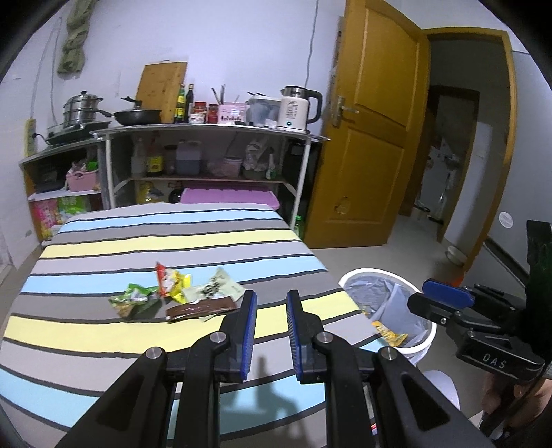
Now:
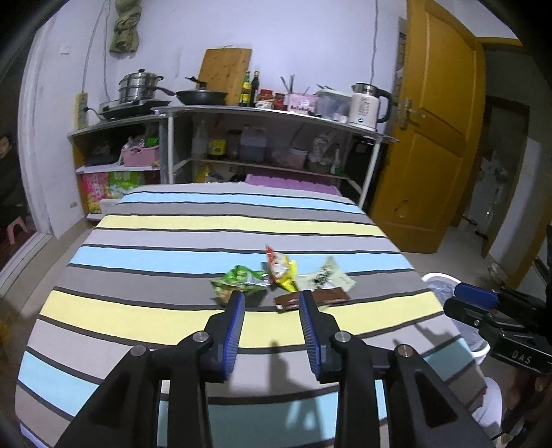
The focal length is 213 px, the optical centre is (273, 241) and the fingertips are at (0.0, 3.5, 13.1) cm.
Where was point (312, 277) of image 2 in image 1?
[200, 289]
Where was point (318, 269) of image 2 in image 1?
[209, 280]
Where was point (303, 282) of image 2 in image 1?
[192, 294]
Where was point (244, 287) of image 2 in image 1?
[129, 302]
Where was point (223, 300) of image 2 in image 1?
[121, 314]
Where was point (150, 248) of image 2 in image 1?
[77, 274]
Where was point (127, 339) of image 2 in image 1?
[60, 349]
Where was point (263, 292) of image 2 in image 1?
[158, 304]
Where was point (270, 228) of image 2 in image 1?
[176, 245]
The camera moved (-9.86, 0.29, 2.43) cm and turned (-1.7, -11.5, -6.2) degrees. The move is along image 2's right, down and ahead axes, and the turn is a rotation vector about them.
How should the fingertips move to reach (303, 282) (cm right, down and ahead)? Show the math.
In image 1: (192, 294)
Lens distortion: too large to triangulate
Depth ≈ 25.8 cm
Right of the camera = (x - centre x) · depth / focal length = (303 - 273) · 25.8 / 213 = 3.6 cm
Down from the camera = (y - centre y) · depth / focal length = (282 - 241) · 25.8 / 213 = 5.0 cm
Offset = (right, down, depth) - fingertips = (3.6, 5.0, 25.8) - (0.0, 3.5, 13.1) = (3.6, 1.5, 12.7) cm
Between the fingers? no
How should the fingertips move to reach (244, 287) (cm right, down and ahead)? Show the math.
In image 1: (129, 302)
Lens distortion: too large to triangulate
Depth ≈ 19.7 cm
Right of the camera = (x - centre x) · depth / focal length = (244 - 273) · 19.7 / 213 = -2.7 cm
Down from the camera = (y - centre y) · depth / focal length = (287 - 241) · 19.7 / 213 = 4.3 cm
Offset = (right, down, depth) - fingertips = (-2.7, 4.3, 19.7) - (0.0, 3.5, 13.1) = (-2.7, 0.8, 6.6) cm
Between the fingers? no
